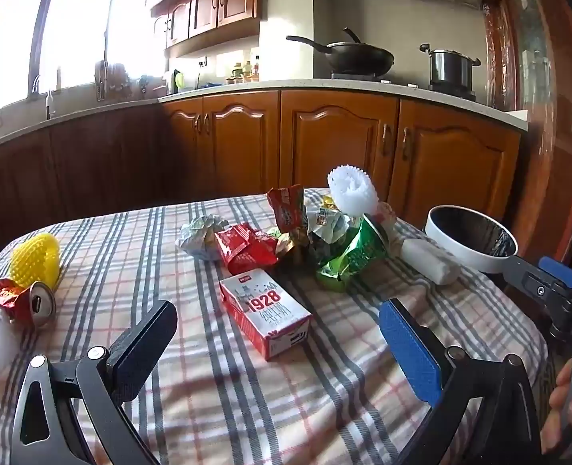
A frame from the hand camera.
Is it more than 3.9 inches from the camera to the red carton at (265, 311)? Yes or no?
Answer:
Yes
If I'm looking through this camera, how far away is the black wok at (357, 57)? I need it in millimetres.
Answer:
About 798 millimetres from the camera.
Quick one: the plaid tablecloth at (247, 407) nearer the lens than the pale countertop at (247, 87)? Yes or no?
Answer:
Yes
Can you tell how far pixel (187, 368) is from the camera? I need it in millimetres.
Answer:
Looks like 168 millimetres.
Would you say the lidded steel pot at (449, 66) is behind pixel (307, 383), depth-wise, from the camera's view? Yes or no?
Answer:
Yes
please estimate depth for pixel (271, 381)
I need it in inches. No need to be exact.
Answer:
It's about 7 inches away.
